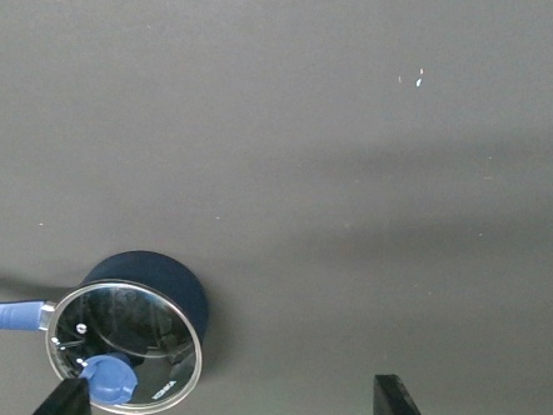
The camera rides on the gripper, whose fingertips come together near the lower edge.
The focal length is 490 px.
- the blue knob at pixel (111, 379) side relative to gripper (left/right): left
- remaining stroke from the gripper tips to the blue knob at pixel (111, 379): 14 inches
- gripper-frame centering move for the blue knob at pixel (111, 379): left 6 inches; down 5 inches
